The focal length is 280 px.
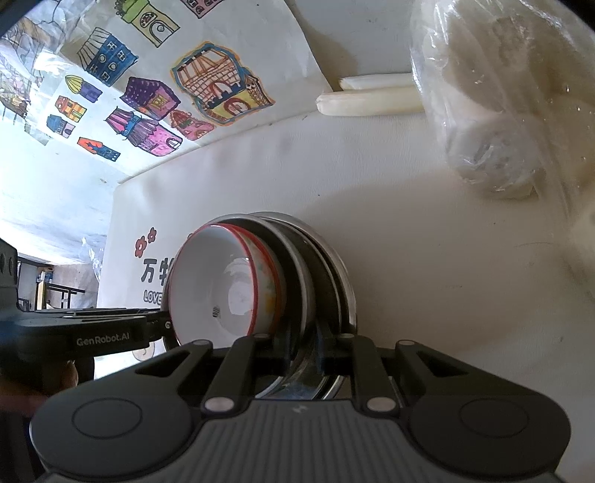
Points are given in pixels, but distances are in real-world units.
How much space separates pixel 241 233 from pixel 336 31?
0.172 metres

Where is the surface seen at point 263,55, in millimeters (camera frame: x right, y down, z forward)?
(-32, -173, 184)

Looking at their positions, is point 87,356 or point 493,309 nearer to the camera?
point 87,356

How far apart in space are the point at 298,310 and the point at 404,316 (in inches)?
3.19

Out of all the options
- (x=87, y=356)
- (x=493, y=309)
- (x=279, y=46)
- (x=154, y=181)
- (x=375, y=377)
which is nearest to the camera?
(x=375, y=377)

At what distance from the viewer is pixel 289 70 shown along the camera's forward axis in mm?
198

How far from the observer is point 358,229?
20.4 cm

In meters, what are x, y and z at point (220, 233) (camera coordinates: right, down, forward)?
(-0.049, -0.016, 0.159)

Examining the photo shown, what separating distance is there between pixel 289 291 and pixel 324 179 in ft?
0.404

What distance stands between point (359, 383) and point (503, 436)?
0.040 m

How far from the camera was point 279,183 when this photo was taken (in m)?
0.248

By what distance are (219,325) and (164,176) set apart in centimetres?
28.1

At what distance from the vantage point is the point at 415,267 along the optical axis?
0.178 metres

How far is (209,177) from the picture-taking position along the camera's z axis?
11.79 inches

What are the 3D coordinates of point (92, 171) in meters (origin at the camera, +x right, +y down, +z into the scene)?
(-0.386, -0.163, 0.378)

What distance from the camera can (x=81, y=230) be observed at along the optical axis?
0.777 m

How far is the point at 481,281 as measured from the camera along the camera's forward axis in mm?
154

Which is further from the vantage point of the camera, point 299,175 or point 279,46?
point 299,175

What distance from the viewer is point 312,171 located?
0.234m

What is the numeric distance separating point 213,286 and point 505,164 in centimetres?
20.1

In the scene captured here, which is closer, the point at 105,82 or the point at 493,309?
the point at 493,309

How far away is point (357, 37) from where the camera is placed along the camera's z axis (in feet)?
0.522

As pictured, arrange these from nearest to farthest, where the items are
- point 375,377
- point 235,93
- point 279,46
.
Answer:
1. point 375,377
2. point 279,46
3. point 235,93
